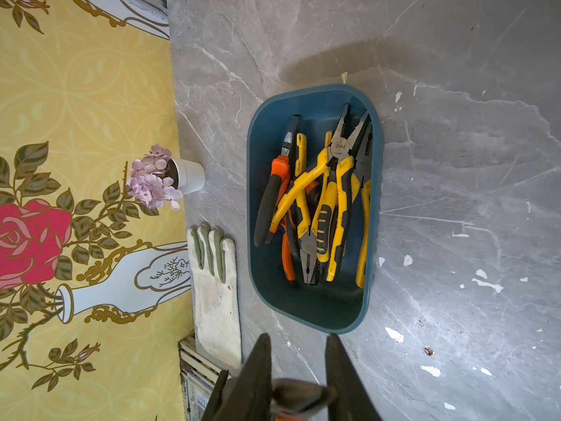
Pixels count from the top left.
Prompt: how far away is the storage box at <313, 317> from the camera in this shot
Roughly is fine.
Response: 11 in

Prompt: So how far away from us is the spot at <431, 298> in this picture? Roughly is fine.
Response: 10 in

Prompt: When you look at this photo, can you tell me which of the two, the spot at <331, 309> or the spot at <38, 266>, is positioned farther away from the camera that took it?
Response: the spot at <38, 266>

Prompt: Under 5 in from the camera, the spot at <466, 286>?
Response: no

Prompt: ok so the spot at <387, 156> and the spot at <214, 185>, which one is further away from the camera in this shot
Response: the spot at <214, 185>

